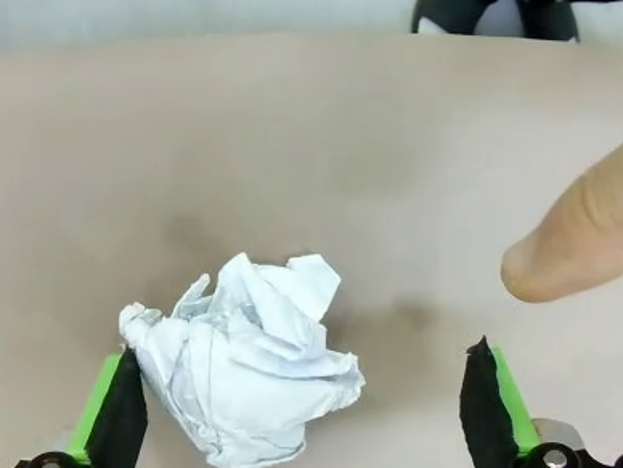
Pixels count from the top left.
Straight-line distance, the crumpled white paper ball near [244, 365] to the spot at [407, 246]: six centimetres.
From the spot at [530, 336] to the spot at [524, 65] it is eight centimetres.
In camera coordinates, the spot at [407, 246] has a depth of sixteen centimetres.
By my estimate, the crumpled white paper ball near [244, 365] is fourteen centimetres from the camera.
Of the spot at [124, 282] and the spot at [122, 28], the camera is closer to the spot at [124, 282].
Between the spot at [7, 246] and the spot at [530, 336], the more distant from the lens is the spot at [530, 336].
